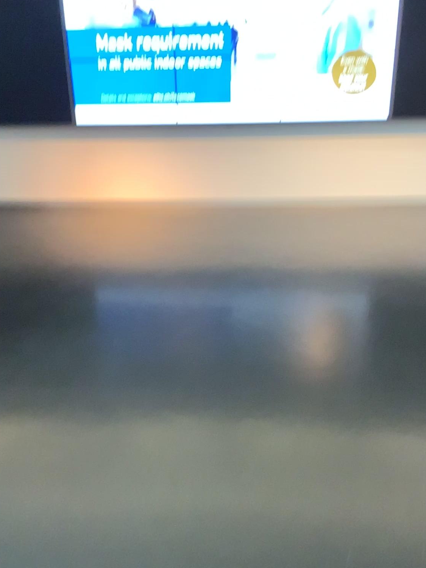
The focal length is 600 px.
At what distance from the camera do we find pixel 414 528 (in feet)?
7.00

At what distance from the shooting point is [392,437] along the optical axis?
2.64 m

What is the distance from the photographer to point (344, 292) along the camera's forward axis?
4170 mm

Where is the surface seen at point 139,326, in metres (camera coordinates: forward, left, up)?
(3.68, 0.45, -0.26)

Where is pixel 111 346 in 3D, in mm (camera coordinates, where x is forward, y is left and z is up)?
(3457, 585, -361)

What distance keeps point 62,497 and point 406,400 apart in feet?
5.42

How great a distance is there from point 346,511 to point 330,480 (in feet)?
0.58

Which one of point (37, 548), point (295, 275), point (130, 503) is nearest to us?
point (37, 548)

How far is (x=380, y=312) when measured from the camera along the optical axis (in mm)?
3835

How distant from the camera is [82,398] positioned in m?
2.97

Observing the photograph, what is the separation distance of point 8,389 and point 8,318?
0.88 m

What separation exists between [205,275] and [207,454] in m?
2.11

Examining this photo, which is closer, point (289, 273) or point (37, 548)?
point (37, 548)

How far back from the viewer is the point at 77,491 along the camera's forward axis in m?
2.34

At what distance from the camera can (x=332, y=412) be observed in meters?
2.82

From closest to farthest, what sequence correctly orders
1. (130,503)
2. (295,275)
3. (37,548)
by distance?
1. (37,548)
2. (130,503)
3. (295,275)

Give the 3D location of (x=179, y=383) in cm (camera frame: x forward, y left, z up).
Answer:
(308, 17, -51)

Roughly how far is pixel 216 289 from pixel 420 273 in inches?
61.1

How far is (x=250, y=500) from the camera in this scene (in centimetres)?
228

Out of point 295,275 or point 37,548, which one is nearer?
point 37,548

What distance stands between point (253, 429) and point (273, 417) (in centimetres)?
13

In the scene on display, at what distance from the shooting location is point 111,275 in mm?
4571
